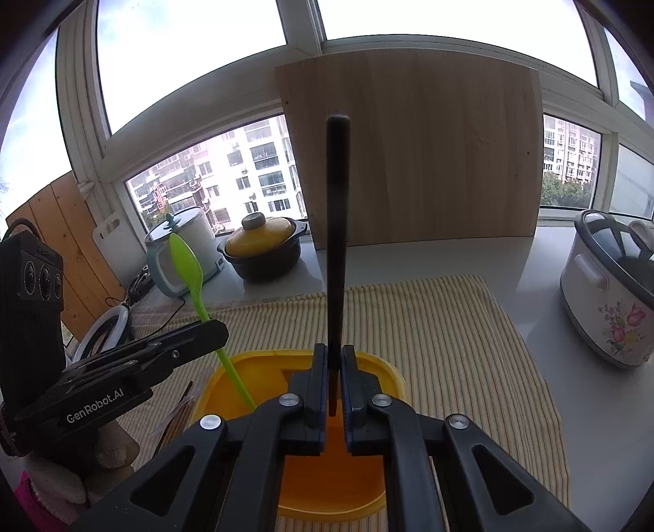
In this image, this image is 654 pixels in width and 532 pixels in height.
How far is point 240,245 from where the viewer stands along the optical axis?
46.8cm

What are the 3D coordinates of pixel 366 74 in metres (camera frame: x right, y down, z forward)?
(0.068, -0.377, 0.337)

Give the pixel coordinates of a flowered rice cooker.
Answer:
(609, 295)

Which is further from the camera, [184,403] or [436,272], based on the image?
[436,272]

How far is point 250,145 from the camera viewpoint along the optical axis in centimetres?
52.7

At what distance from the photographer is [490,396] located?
0.235 meters

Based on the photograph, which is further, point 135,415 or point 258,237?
point 258,237

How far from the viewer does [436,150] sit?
0.409m

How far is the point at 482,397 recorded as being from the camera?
238 millimetres

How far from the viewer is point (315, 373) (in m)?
0.097

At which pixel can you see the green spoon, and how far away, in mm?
[186, 264], 139 mm

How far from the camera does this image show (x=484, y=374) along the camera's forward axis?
0.853ft

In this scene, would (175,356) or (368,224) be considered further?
(368,224)

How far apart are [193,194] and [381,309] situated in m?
0.602

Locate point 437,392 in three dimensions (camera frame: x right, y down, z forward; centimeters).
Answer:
(13.0, 13.2, 26.1)

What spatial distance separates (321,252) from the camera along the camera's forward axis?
21.88 inches

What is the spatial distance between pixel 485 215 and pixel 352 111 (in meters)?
0.358

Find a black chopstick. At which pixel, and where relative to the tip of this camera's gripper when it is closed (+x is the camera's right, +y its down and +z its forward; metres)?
(338, 213), offset (0.001, -0.055, -0.063)

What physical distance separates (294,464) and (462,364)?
0.777 feet

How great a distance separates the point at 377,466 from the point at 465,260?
1.323 ft
